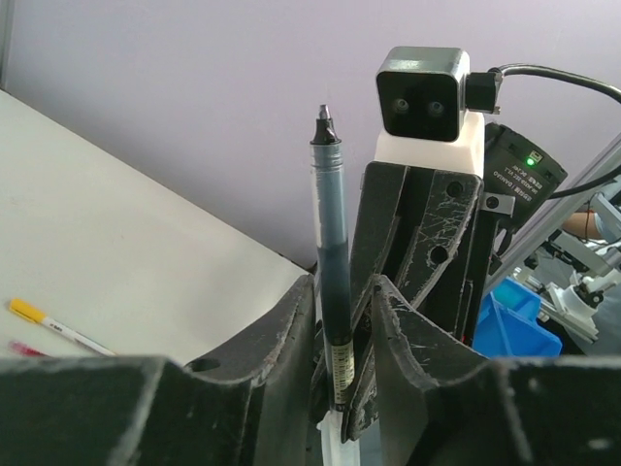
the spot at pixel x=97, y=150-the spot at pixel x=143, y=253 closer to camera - the spot at pixel x=143, y=253
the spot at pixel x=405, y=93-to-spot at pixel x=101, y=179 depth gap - 56 centimeters
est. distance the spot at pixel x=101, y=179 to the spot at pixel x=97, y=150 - 8 centimeters
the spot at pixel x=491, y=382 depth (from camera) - 3 centimeters
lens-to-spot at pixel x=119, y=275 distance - 63 centimeters
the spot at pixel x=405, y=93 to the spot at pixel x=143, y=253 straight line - 58 centimeters
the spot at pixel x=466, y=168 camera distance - 21 centimeters
